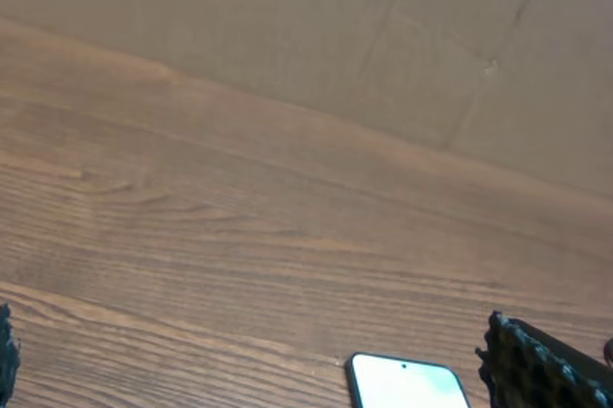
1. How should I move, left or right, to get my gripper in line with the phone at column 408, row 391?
Right
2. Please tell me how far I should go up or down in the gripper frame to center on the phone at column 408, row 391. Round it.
Down by 0.18 meters
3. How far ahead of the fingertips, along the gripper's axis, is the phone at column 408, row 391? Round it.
0.14 meters
